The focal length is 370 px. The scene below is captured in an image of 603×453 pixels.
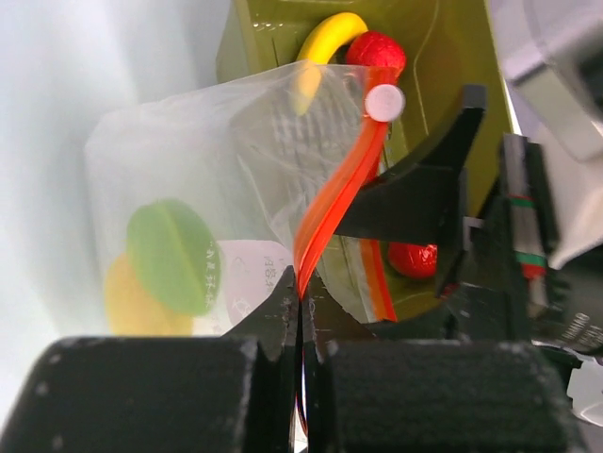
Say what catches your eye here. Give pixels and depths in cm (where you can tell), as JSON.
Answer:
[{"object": "yellow banana", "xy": [326, 39], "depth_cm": 39.7}, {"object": "orange-red zipper", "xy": [326, 203]}]

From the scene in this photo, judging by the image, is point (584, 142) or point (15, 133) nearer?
point (584, 142)

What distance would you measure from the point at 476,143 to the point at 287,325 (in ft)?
1.333

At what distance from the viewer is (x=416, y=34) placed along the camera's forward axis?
0.441 meters

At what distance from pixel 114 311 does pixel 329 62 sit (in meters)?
0.360

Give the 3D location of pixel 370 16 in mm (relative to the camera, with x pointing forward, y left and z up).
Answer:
(436, -81, 251)

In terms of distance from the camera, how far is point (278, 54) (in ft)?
1.384

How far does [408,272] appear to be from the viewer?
1.457 ft

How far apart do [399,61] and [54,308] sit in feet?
1.454

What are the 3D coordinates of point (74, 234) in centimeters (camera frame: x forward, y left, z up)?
(34.4, 21.8, -0.9)

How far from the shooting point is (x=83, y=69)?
1.157ft

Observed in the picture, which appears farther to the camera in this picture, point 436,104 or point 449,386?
point 436,104

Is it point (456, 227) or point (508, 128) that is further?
point (508, 128)

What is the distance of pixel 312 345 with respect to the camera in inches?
2.80

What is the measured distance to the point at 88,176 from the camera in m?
0.350

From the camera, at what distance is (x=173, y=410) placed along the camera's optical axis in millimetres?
29

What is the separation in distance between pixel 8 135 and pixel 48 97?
0.162 feet

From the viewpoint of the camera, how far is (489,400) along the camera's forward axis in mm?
29
